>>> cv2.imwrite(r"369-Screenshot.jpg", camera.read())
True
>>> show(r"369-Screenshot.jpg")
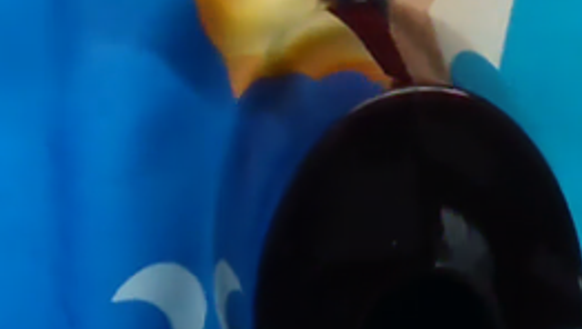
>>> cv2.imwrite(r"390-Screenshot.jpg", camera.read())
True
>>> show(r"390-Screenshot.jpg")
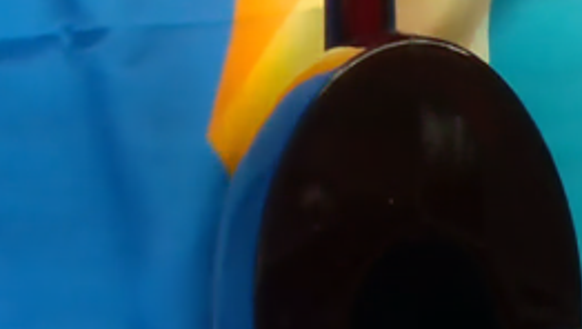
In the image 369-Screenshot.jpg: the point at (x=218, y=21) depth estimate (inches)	13.7
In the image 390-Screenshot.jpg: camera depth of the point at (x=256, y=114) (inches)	16.4
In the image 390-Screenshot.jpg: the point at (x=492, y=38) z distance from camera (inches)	16.9
